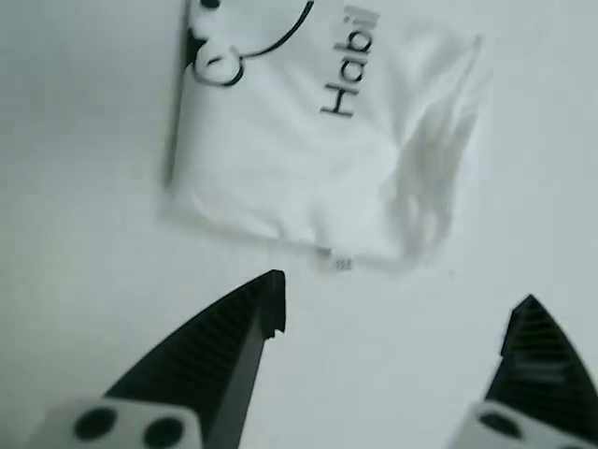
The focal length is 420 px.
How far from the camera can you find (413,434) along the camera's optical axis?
28.3 cm

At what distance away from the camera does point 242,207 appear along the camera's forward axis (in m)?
0.23

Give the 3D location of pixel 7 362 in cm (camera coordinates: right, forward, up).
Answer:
(-17.6, 24.7, -8.1)

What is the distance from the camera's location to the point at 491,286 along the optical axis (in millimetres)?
276

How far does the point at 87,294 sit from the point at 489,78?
26.0 centimetres

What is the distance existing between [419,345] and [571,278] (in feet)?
0.37

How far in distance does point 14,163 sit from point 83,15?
89mm

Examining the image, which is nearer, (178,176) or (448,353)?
(178,176)

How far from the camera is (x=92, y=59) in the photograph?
230mm

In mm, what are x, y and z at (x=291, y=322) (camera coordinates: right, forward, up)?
(-10, 263, -61)

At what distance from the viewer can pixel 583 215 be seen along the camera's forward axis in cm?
27.7

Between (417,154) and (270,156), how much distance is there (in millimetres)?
82

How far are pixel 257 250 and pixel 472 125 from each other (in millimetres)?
142

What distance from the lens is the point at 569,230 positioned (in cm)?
27.7

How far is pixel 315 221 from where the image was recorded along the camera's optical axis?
0.25 m

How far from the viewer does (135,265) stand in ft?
0.81

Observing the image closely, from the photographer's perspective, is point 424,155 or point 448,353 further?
point 448,353

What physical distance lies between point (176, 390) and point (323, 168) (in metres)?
0.17

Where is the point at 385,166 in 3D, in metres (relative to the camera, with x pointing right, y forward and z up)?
(0.044, 0.241, 0.034)

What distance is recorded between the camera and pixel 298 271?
10.20 inches
